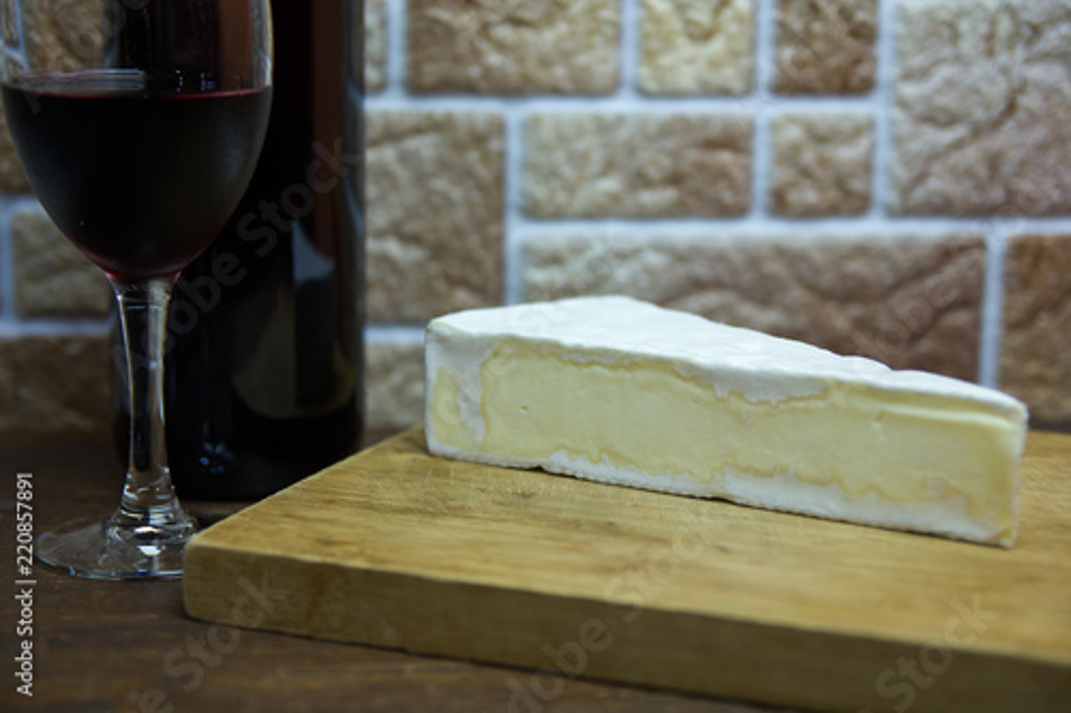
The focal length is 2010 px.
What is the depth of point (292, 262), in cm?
57.9
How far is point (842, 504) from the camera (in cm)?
54.5
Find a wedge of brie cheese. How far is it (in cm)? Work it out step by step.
Location: (720, 418)
Edge pixels: (429, 362), (1016, 469)
Apparent size = √((1016 − 429)² + (469 − 362)²) = 597 px
Real size ≈ 16.7 cm
Depth = focal length × real size ÷ apparent size = 2010 × 16.7 ÷ 597 = 56.2 cm
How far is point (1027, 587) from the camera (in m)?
0.49
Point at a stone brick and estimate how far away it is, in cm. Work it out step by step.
Location: (791, 285)
Edge pixels: (525, 255), (979, 307)
Apparent size = √((979 − 525)² + (307 − 255)²) = 457 px
Real size ≈ 16.4 cm
Depth = focal length × real size ÷ apparent size = 2010 × 16.4 ÷ 457 = 72.1 cm
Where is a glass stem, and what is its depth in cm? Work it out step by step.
Location: (146, 414)
Edge pixels: (142, 283), (151, 538)
Apparent size = √((151 − 142)² + (538 − 283)²) = 255 px
Real size ≈ 6.9 cm
Depth = focal length × real size ÷ apparent size = 2010 × 6.9 ÷ 255 = 54.4 cm
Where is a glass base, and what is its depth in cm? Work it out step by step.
Location: (116, 549)
Edge pixels: (35, 553), (183, 549)
Apparent size = √((183 − 35)² + (553 − 549)²) = 148 px
Real size ≈ 4.0 cm
Depth = focal length × real size ÷ apparent size = 2010 × 4.0 ÷ 148 = 54.3 cm
